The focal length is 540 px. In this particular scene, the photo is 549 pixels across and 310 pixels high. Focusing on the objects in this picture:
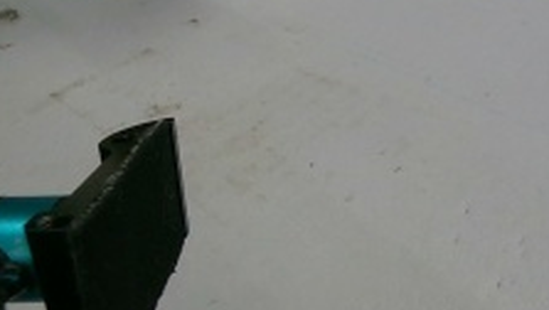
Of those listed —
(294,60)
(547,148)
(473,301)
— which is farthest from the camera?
(294,60)

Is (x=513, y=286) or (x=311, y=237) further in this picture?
(x=311, y=237)

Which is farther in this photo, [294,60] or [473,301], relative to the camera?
[294,60]

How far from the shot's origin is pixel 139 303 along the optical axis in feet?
0.299

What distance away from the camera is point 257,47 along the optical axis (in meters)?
0.378

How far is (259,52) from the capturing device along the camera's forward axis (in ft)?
1.227

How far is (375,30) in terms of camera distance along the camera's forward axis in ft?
1.258

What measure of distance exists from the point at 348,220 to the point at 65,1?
1.121 ft

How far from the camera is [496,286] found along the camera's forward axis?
209mm

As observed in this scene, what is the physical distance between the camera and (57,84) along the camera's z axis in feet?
1.201

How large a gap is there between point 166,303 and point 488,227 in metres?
0.144

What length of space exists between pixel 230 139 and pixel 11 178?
0.116 metres

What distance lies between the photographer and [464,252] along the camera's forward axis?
22.4cm

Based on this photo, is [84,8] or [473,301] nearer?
[473,301]

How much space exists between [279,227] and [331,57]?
15.3 centimetres

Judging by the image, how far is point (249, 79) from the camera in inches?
13.68

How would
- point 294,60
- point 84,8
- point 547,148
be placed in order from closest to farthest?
point 547,148 → point 294,60 → point 84,8

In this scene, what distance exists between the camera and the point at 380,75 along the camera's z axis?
0.338 metres

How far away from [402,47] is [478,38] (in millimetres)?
55

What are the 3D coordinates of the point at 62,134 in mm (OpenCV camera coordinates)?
(-120, -12, 322)

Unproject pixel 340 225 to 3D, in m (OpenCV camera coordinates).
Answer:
(0.031, 0.032, 0.245)

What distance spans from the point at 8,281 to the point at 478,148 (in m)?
0.244

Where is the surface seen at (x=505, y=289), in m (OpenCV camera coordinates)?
(0.094, 0.055, 0.207)
